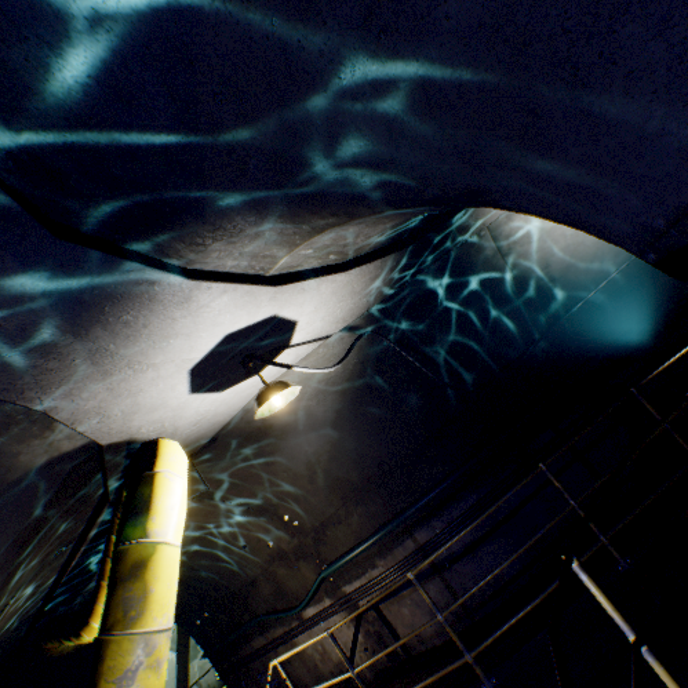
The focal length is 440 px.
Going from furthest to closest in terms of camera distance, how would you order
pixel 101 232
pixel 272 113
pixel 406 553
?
pixel 406 553 > pixel 101 232 > pixel 272 113

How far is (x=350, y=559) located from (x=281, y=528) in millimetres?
1302

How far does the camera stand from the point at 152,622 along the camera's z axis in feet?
9.11

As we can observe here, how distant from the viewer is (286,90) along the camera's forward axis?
156cm

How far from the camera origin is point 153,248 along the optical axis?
2.44m

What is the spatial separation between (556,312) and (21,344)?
625 cm

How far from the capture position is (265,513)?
22.9 feet

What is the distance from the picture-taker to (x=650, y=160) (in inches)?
49.9

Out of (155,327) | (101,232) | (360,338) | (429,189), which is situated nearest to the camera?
(429,189)

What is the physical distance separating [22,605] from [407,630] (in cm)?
508

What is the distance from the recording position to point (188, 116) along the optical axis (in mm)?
1672

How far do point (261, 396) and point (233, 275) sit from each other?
1151 millimetres

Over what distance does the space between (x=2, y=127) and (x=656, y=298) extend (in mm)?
7212

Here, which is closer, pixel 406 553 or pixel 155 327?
pixel 155 327

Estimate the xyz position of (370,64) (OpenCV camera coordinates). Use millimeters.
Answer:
(88, -870, 1396)

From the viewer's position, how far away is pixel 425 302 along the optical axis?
572 cm

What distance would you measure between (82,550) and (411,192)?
5.96m

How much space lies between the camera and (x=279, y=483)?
6469 mm

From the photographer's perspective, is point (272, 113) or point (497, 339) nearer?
point (272, 113)

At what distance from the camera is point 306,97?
1572mm

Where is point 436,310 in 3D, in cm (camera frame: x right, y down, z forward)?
(126, -43, 587)

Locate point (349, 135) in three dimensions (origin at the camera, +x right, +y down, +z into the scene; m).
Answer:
(0.03, -0.80, 1.72)

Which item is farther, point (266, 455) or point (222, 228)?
point (266, 455)
